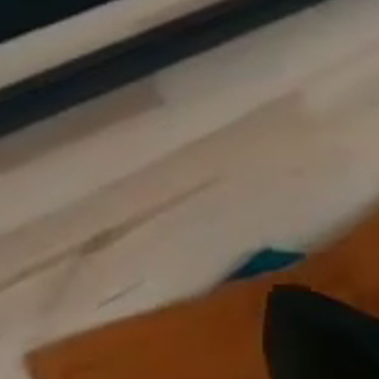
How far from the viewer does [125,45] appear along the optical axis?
1.273 ft

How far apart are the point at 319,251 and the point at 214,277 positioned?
57mm

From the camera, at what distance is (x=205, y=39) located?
41.5 cm

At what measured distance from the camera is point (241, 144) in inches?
16.88

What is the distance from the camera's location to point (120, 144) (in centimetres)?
39.5

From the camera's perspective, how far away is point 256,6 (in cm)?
42.8

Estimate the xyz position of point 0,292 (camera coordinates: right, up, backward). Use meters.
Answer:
(-0.087, -0.048, -0.355)

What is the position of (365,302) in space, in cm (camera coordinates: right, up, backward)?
(8.8, -5.9, -43.9)

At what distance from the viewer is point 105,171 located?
38.9cm

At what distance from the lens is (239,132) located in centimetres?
42.9

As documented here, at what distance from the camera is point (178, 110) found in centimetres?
41.4

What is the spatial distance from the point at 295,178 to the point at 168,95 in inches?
3.26

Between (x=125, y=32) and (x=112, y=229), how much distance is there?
97 mm

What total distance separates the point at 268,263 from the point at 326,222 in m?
0.048

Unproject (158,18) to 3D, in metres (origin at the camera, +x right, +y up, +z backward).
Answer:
(-0.017, 0.085, -0.399)

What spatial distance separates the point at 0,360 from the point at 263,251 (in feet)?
0.481

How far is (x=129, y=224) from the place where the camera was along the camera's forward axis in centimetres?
39.2
